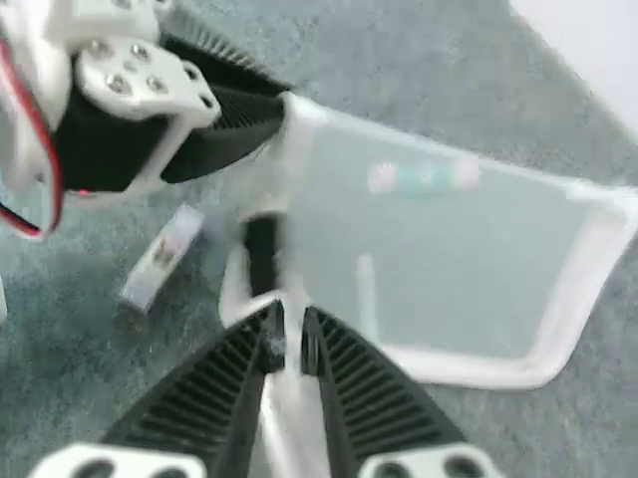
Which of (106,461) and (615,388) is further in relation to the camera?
(615,388)

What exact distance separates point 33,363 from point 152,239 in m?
0.086

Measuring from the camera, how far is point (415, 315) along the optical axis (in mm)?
270

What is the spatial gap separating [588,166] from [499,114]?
3.60 inches

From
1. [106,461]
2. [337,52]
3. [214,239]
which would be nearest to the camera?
[106,461]

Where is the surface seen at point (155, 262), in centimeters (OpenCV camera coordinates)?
(-9.9, 1.3, 25.6)

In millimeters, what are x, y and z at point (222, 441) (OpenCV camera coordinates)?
(-19, 36, 79)

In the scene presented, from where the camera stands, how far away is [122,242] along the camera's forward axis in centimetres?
26.1

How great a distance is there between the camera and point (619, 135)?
0.439 m

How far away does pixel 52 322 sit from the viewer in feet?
0.768

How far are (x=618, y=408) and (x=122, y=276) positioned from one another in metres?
0.321

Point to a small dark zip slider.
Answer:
(261,251)

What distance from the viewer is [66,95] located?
0.335ft

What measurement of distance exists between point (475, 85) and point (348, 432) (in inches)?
15.41

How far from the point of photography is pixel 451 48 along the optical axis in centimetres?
42.3

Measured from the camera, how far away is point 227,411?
0.285ft

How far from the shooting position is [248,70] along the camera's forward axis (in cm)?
17.8

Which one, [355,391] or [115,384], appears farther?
[115,384]
